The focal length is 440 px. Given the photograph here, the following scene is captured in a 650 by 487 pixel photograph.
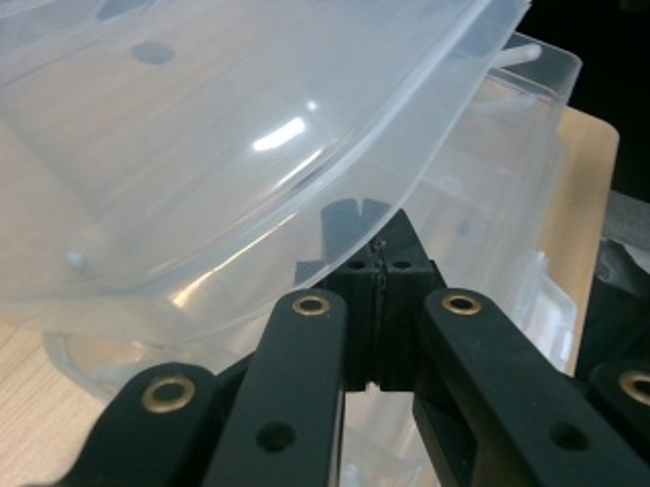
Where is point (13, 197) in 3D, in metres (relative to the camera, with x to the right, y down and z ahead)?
(-0.248, -0.036, 0.350)

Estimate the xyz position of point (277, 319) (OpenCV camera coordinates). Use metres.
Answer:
(-0.008, 0.013, 0.075)

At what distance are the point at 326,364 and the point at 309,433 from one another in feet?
0.043

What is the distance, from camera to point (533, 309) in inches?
10.15

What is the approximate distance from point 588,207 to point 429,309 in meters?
0.435

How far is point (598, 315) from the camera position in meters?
0.403

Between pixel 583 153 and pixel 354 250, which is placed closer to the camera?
pixel 354 250

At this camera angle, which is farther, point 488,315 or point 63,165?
point 63,165

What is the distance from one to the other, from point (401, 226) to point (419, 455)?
0.702 feet

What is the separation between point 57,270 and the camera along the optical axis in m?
0.315

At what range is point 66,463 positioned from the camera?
0.805ft

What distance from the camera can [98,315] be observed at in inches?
11.74

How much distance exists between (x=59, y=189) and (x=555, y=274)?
0.416m

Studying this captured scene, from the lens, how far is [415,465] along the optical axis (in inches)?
10.48

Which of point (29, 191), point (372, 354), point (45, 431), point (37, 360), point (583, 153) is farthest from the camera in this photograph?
point (583, 153)

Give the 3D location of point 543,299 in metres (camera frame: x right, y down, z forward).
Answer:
(0.132, 0.034, 0.264)

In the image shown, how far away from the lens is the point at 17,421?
256mm

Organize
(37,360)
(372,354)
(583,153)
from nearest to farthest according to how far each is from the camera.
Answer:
(372,354)
(37,360)
(583,153)

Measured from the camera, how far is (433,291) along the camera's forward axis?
0.087 metres

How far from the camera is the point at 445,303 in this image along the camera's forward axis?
0.256 ft

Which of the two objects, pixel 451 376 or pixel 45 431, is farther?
pixel 45 431

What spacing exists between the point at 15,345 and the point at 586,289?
0.429 metres

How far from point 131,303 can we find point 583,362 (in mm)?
352
